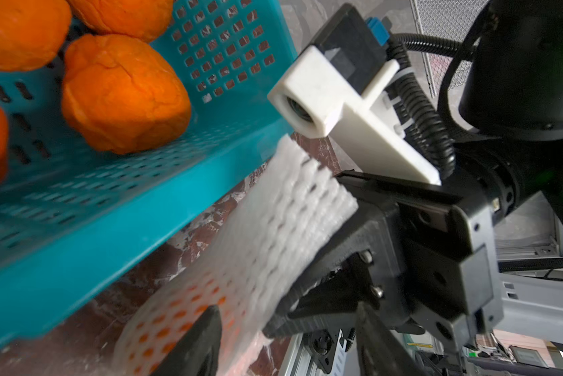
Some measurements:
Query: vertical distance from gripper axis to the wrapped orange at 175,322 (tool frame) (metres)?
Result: 0.013 metres down
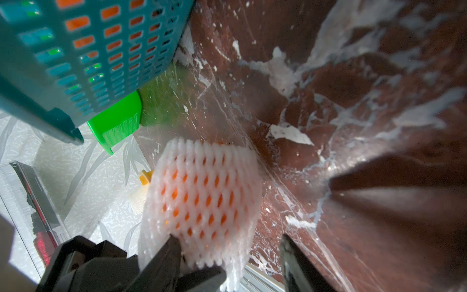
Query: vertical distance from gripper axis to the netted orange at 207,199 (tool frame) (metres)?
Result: 0.021 metres up
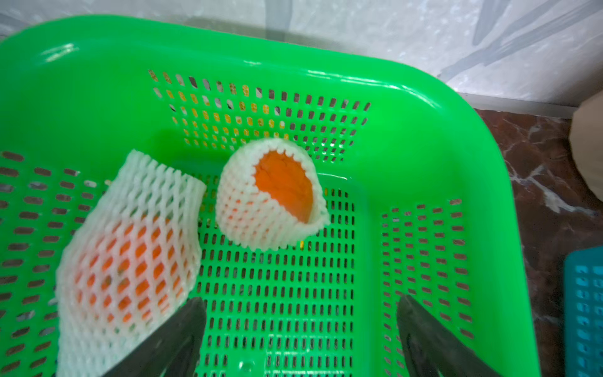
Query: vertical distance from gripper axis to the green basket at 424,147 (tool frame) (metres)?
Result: 0.050 metres up
